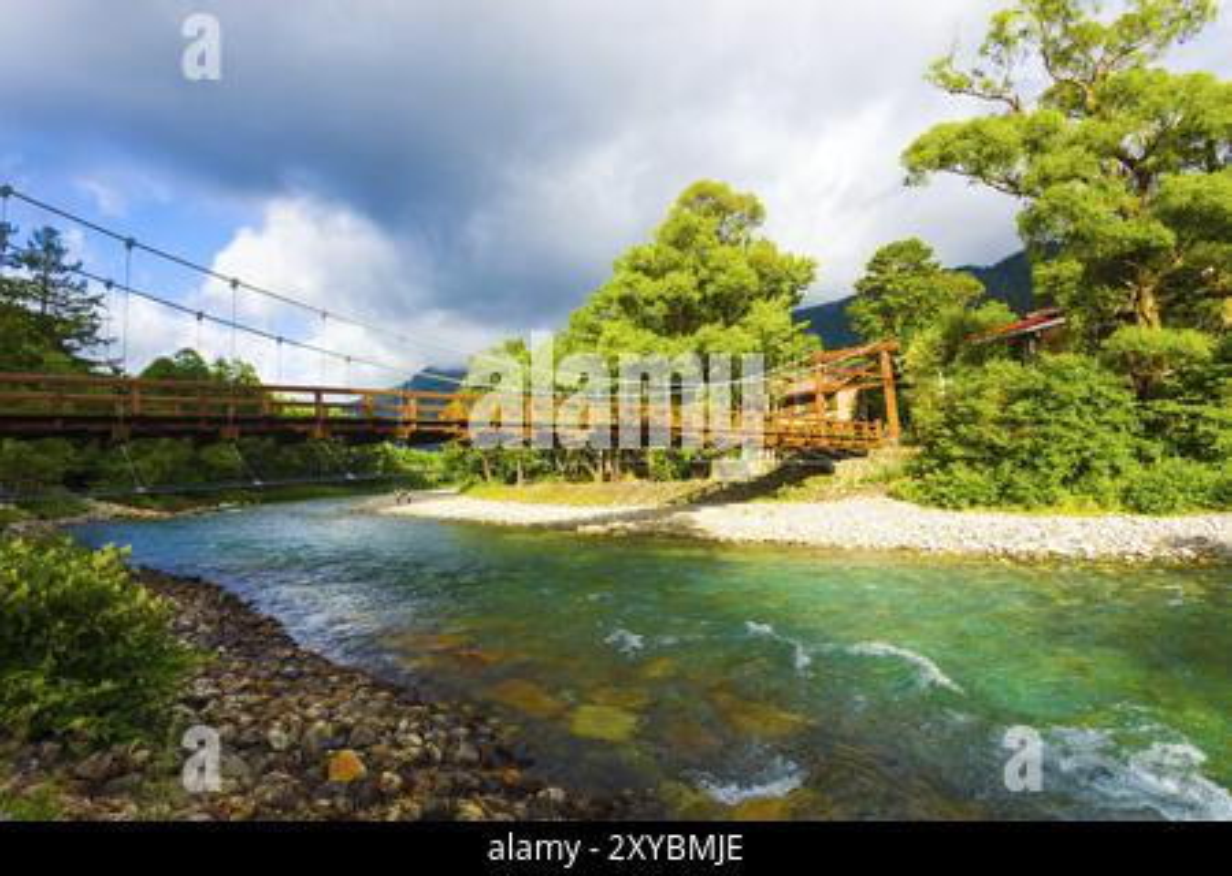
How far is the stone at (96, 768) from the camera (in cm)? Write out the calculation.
Edges: (75, 767), (117, 767)
Actual size: about 30.6 cm
Size in pixels = 117 - 75 = 42 px
Focal length: about 610 px
Depth = focal length * actual size / size in pixels = 610 * 30.6 / 42 = 444.4 cm
